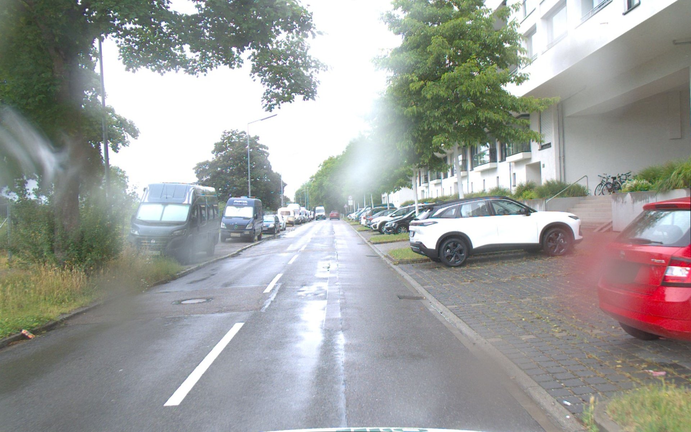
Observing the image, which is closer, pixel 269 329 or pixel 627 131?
pixel 269 329

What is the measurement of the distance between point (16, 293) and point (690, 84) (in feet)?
71.6

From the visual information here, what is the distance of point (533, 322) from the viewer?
298 inches

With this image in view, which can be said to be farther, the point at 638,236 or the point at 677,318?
the point at 638,236

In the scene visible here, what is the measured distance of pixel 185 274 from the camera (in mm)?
16726

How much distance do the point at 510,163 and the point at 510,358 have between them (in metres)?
36.2

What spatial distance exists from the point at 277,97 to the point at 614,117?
23277 millimetres

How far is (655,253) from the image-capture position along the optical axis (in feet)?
17.3

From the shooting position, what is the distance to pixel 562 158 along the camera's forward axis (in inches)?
1281

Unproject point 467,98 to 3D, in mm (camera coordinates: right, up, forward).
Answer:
(3346, 3133, 16684)

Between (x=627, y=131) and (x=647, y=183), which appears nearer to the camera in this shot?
(x=647, y=183)

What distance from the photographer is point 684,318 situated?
4954 mm

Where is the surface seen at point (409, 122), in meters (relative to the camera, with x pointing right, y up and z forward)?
(1.76, 2.58, 17.46)

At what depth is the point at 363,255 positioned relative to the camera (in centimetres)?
2062

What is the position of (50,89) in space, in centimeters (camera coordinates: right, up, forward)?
(-591, 232, 1144)

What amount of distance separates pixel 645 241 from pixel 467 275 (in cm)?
752

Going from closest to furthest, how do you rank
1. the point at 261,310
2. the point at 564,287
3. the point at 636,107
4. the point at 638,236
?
the point at 638,236
the point at 261,310
the point at 564,287
the point at 636,107

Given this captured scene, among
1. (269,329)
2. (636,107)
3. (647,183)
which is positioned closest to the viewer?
(269,329)

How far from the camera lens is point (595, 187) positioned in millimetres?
31957

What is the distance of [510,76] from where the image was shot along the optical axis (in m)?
19.0

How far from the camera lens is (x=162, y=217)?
19.8 m

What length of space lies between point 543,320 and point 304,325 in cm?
316

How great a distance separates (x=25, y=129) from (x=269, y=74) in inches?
234
